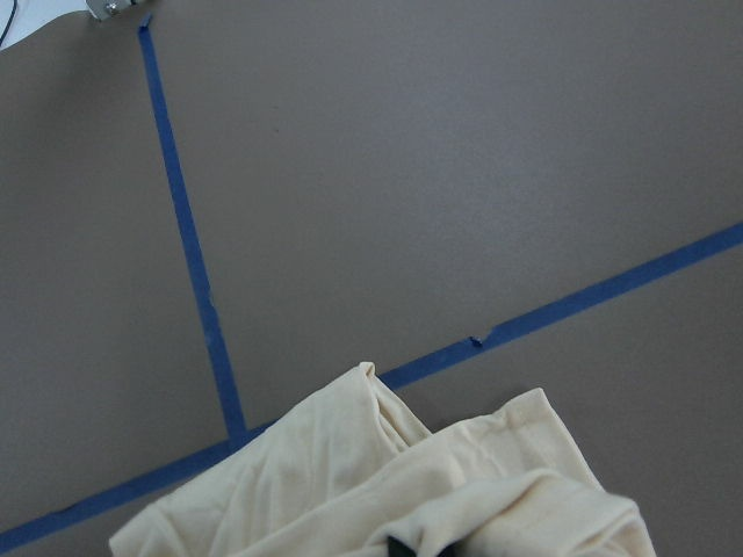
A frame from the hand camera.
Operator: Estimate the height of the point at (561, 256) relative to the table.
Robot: 0.0 centimetres
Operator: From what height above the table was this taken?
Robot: 24.9 centimetres
